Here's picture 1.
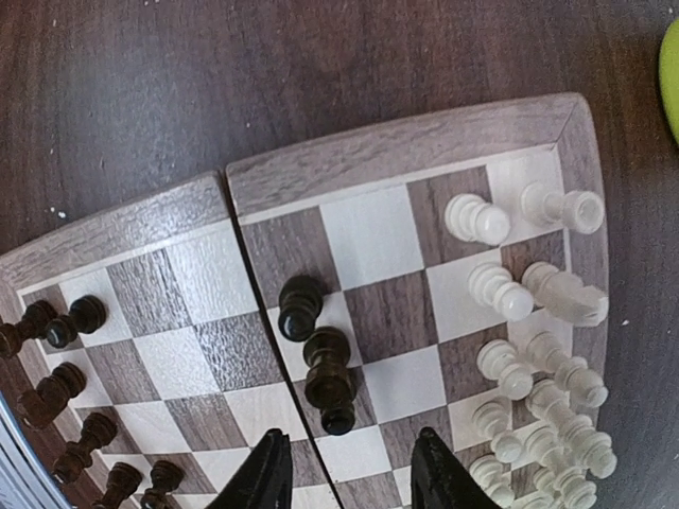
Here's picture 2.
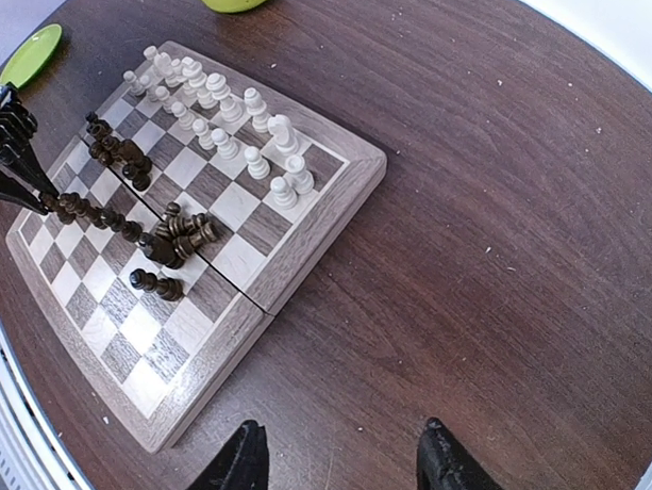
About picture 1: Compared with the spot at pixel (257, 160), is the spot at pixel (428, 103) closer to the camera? no
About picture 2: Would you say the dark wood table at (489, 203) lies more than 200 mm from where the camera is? yes
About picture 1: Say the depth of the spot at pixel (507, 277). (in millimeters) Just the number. 117
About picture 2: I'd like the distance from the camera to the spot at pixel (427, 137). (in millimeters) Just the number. 288
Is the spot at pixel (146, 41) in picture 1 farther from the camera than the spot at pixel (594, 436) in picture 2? no
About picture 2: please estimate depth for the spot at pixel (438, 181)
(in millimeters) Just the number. 275
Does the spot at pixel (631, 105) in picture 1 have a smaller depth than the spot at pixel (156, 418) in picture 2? yes
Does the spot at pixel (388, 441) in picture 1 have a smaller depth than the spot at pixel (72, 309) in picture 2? yes
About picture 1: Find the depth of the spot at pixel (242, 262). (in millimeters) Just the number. 120
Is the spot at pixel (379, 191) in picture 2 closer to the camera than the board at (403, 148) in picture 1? no
